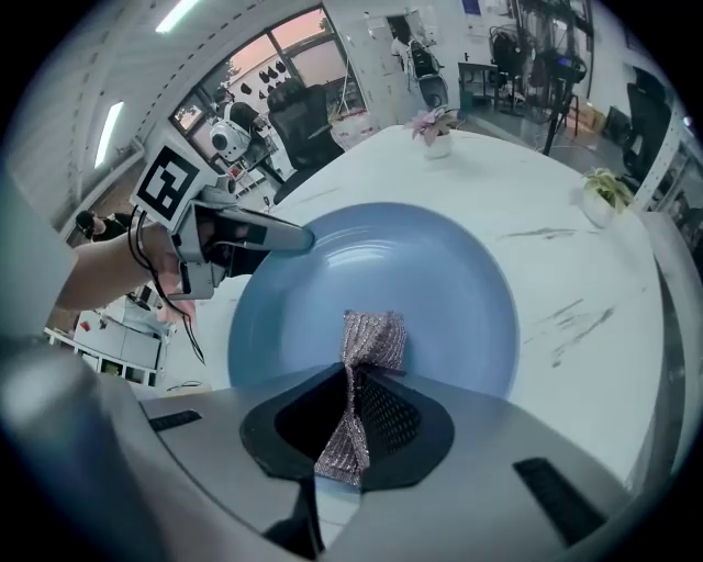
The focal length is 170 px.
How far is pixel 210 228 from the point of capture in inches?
4.93

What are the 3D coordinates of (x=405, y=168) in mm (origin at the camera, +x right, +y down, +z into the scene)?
(92, -200, 246)

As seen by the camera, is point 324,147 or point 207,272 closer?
point 207,272

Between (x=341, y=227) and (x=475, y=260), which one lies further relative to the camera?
(x=341, y=227)

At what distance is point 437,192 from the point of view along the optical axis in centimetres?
19.7

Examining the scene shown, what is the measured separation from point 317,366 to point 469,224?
0.220m

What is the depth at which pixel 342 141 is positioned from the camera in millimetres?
2257

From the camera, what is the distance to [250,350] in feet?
0.522

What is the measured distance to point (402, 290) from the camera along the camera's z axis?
152mm

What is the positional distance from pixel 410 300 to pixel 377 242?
75mm

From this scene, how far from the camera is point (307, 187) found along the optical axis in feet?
1.056

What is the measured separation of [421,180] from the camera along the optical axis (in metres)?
0.218

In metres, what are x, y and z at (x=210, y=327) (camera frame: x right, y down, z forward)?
(-0.235, 0.073, 0.220)

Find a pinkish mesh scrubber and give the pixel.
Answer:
(376,339)

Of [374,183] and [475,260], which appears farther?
[374,183]

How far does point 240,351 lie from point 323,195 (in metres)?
0.276

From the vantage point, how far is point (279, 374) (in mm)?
150
